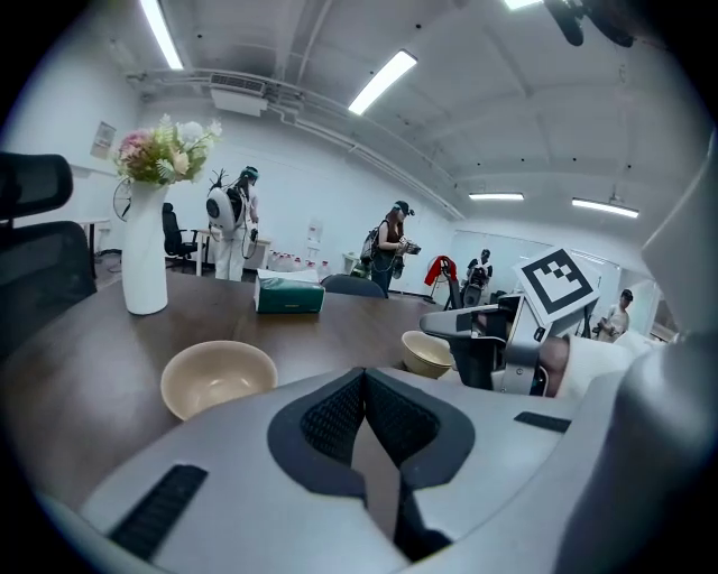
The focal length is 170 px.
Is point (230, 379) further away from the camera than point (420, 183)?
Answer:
no
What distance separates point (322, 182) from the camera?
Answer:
Relative to the camera, point (322, 182) sits at a depth of 2.84 m.
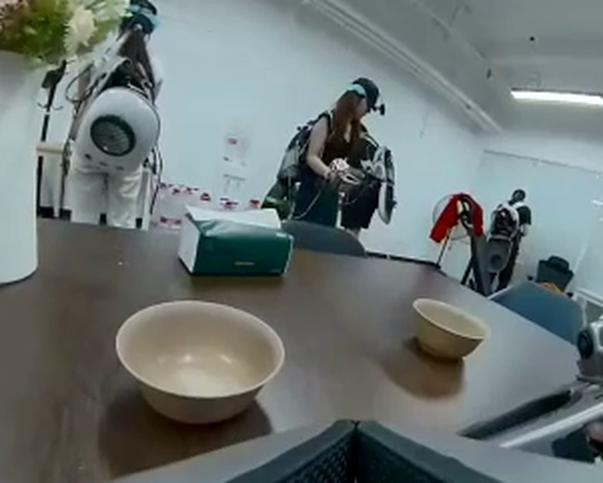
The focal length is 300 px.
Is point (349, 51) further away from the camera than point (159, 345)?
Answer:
yes
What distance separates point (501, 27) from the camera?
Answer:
Relative to the camera, point (501, 27) sits at a depth of 3.05 m.
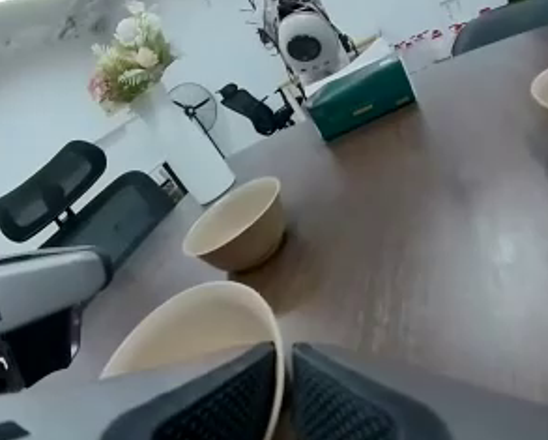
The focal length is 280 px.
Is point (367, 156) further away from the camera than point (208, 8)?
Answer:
no
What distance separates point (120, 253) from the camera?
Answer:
Relative to the camera, point (120, 253) sits at a depth of 0.77 m.
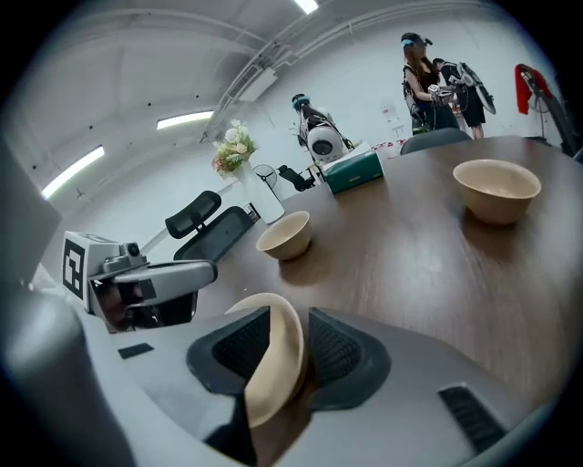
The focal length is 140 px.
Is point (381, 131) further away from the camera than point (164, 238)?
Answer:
no
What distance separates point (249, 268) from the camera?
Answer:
Relative to the camera, point (249, 268) sits at a depth of 0.31 m.
